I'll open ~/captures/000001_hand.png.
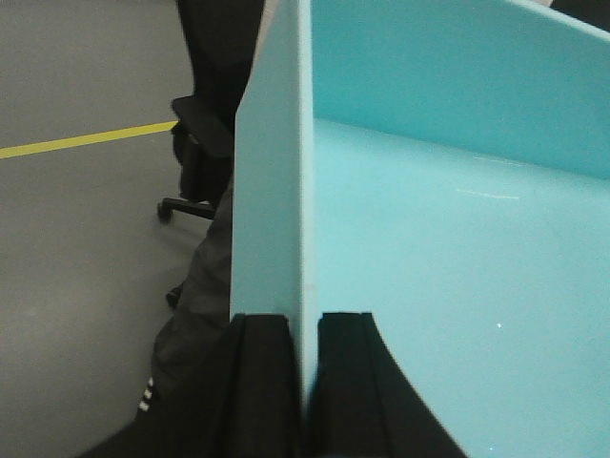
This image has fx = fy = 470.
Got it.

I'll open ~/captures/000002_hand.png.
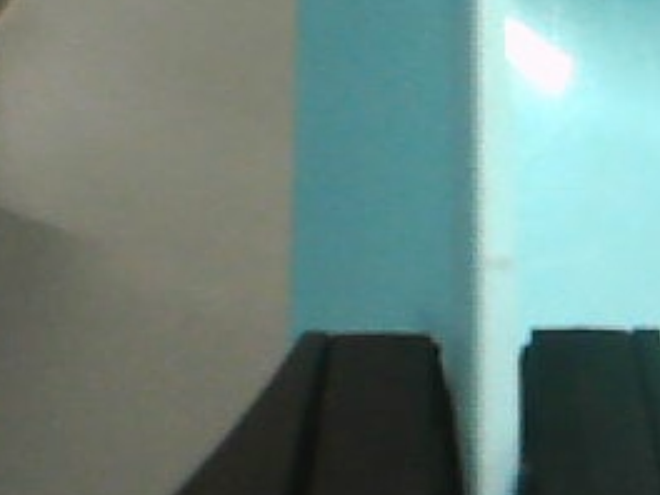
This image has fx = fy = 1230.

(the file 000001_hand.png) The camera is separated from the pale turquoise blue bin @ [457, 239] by 23.6 centimetres.
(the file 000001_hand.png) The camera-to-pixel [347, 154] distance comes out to 21.8 centimetres.
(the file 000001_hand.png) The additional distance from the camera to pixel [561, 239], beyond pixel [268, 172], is 13.4 centimetres.
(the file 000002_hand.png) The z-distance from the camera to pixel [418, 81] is 13.2 centimetres.
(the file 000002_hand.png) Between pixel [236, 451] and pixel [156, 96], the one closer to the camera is pixel [236, 451].
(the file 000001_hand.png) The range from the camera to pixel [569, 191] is 28.7 centimetres.
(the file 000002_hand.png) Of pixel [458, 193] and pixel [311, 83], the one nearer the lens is pixel [458, 193].
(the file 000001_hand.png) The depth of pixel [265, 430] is 7.2 centimetres.
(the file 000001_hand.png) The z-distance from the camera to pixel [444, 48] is 16.7 centimetres.
